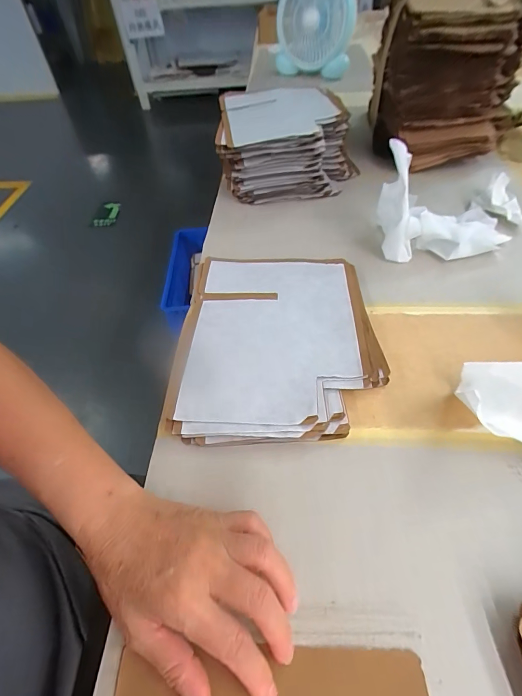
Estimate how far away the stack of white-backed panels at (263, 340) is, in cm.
39.6
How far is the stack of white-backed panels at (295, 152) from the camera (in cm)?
64.5
